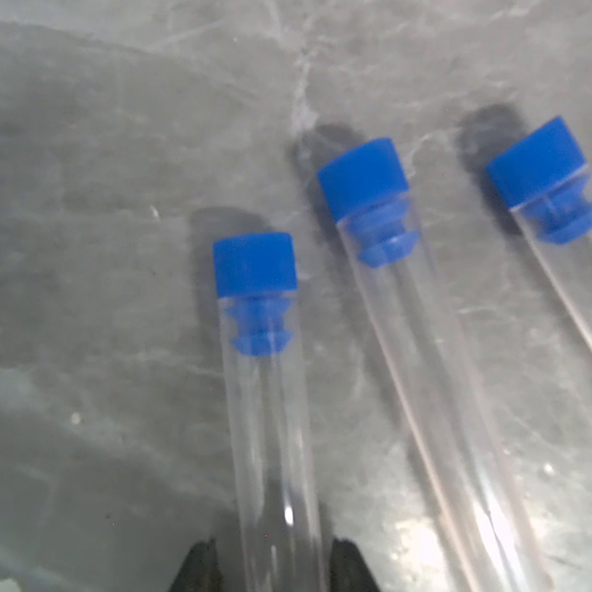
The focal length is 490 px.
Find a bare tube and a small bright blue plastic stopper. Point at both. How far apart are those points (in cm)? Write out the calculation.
Bare tube: at (572, 227), depth ≈ 9.1 cm
Small bright blue plastic stopper: at (253, 260), depth ≈ 8.9 cm
Difference across the image ≈ 6.0 cm
Depth difference = 9.1 - 8.9 = 0.2 cm
Distance = sqrt(difference across the image^2 + depth difference^2) = sqrt(6.0^2 + 0.2^2) = 6.0 cm
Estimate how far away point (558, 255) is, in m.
0.099
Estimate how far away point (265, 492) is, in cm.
9.5
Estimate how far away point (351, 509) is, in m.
0.097
